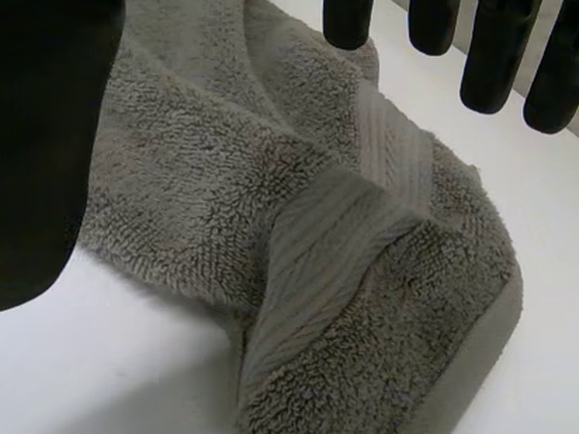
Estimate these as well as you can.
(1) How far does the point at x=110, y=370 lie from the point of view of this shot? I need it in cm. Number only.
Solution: 17.9
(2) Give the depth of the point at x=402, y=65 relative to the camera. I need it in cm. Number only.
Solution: 57.1
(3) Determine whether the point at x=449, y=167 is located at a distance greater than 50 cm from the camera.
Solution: no
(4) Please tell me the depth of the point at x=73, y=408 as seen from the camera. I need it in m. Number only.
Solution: 0.167
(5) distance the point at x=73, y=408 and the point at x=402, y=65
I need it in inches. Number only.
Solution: 19.4
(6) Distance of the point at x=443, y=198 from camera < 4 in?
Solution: no
